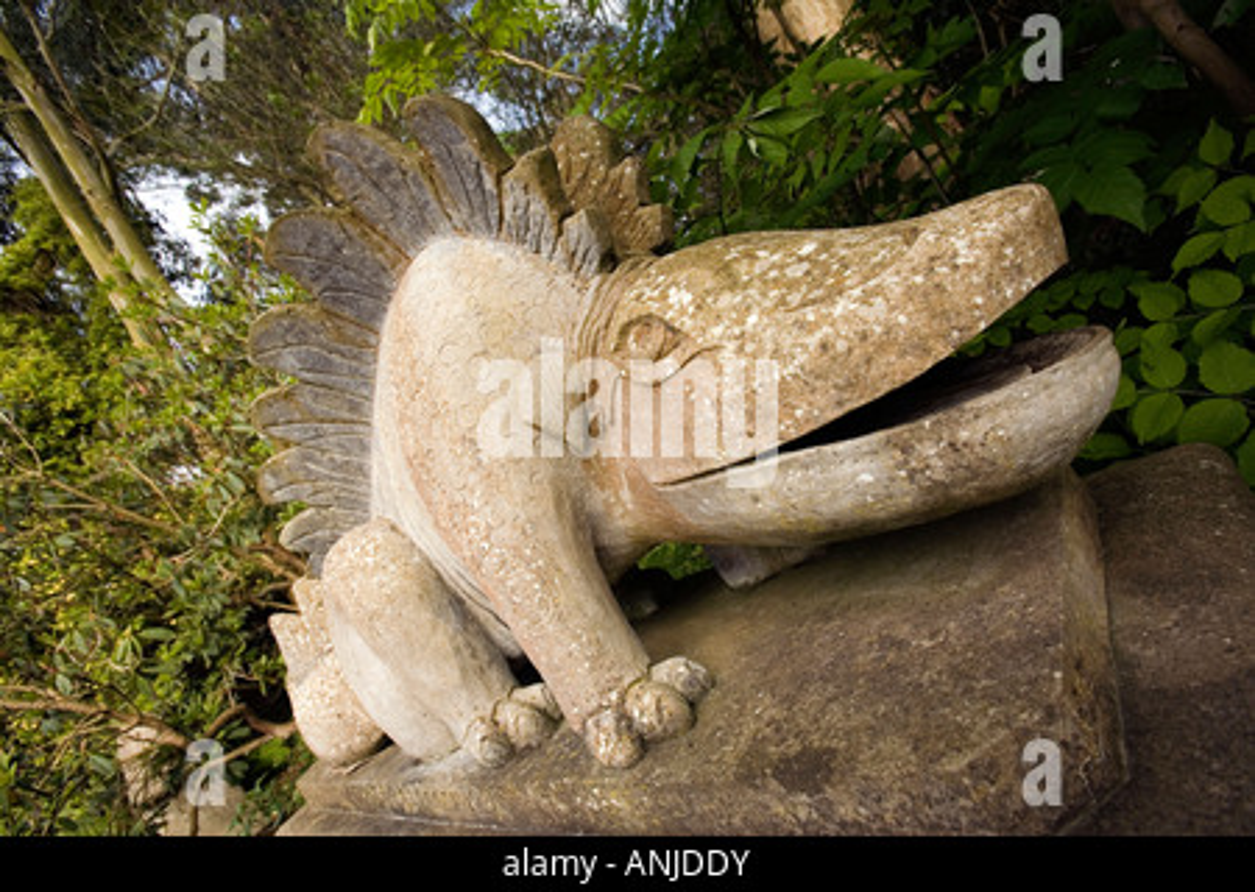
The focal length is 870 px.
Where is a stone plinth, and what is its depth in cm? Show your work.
Location: (829, 706)
Endpoints: (294, 832), (1105, 631)
Size in the image = √((1105 - 294)² + (832 - 631)²) = 836 px
Actual size ≈ 92.0 cm
Distance = focal length · actual size / size in the image = 870 · 92.0 / 836 = 95.7 cm
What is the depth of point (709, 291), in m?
1.047
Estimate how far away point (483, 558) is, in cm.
110.8
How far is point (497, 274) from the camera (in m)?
1.182
